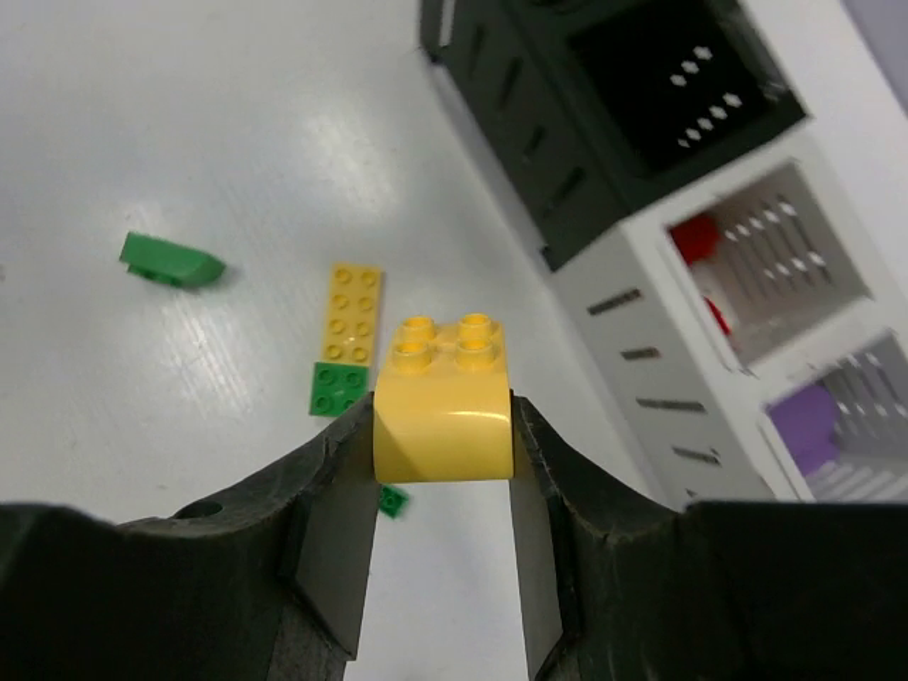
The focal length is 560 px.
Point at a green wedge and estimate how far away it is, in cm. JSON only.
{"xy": [170, 261], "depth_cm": 32.1}
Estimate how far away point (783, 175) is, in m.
0.269
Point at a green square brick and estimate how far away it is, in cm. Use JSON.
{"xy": [339, 388], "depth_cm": 32.8}
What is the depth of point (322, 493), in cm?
8.4
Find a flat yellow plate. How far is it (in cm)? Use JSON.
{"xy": [353, 312], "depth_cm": 35.2}
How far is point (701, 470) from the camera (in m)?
0.299
